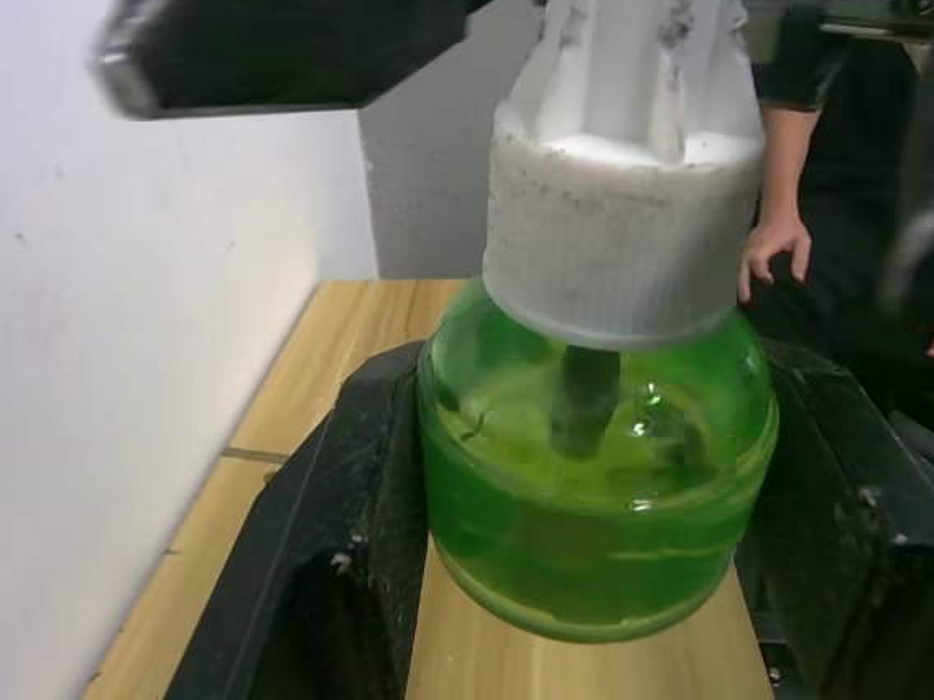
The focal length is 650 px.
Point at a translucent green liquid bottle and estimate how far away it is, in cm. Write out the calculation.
Location: (594, 477)
Opposite edges: (425, 449), (756, 489)
Apparent size = √((756 − 425)² + (489 − 449)²) = 333 px
Physical size ≈ 3.5 cm
Depth = focal length × physical size ÷ apparent size = 650 × 3.5 ÷ 333 = 6.8 cm
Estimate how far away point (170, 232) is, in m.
0.345
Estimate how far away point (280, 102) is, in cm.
6.1
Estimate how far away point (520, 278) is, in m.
0.061
